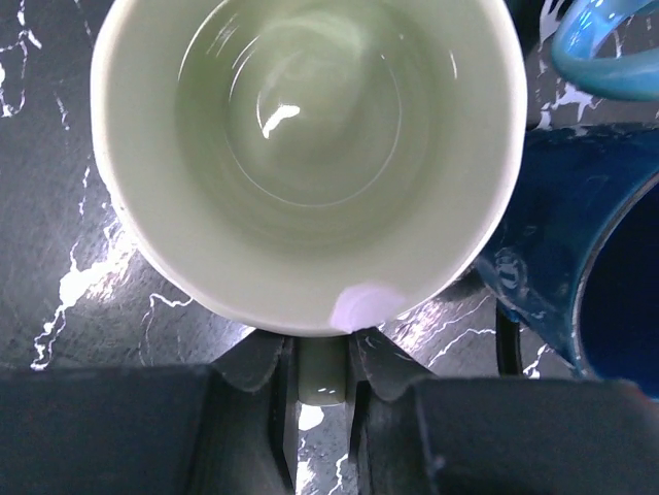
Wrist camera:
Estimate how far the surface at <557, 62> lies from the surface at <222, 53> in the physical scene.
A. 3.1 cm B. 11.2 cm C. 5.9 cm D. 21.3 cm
B. 11.2 cm
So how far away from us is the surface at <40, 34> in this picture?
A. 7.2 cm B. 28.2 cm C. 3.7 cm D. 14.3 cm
D. 14.3 cm
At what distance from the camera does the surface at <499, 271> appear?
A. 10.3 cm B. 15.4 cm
B. 15.4 cm
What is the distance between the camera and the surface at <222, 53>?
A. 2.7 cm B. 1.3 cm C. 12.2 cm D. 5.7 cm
C. 12.2 cm
